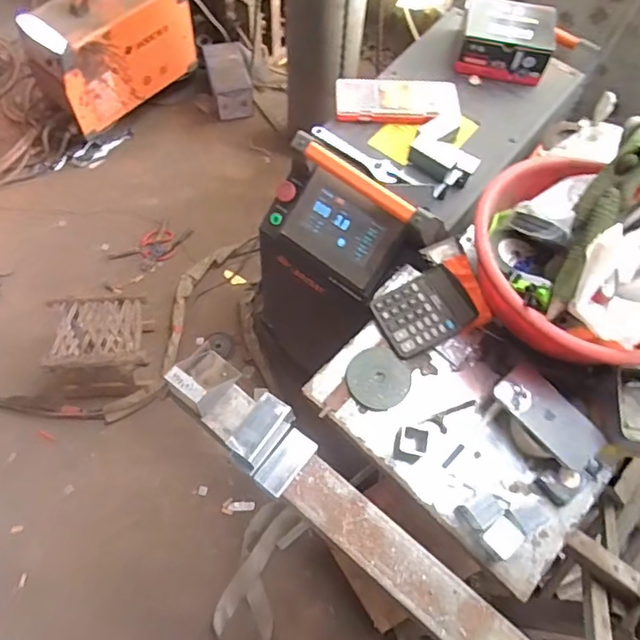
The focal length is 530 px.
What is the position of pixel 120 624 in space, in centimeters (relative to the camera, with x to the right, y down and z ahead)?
(-50.0, 76.3, 131.7)

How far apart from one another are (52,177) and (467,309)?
1.672 meters

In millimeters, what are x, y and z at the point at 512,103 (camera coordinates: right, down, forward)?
(409, -461, 1154)

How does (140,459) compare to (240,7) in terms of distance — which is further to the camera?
(240,7)

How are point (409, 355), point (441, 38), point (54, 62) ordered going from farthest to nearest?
1. point (54, 62)
2. point (441, 38)
3. point (409, 355)

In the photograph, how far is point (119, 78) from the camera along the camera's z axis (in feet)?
5.844

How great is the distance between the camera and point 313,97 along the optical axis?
160.6cm

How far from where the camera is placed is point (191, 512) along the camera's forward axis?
140.3cm

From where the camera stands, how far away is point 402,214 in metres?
0.915

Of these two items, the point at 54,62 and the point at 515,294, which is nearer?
the point at 515,294

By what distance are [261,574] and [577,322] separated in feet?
3.226

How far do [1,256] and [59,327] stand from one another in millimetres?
609

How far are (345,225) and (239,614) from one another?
3.187 ft

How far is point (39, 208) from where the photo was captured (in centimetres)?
185.6

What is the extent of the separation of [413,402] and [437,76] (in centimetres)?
73.7

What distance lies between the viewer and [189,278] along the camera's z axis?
165.8 centimetres

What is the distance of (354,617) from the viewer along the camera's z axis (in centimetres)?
133.1

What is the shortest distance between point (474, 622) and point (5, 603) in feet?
4.033

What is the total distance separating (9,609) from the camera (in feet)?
4.283

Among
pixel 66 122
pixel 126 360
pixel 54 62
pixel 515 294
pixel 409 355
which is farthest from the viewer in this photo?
pixel 66 122

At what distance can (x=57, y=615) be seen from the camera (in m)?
1.310

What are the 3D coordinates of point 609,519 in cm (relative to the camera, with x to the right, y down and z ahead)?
(52.8, 36.4, 98.3)

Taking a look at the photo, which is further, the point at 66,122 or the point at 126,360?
the point at 66,122
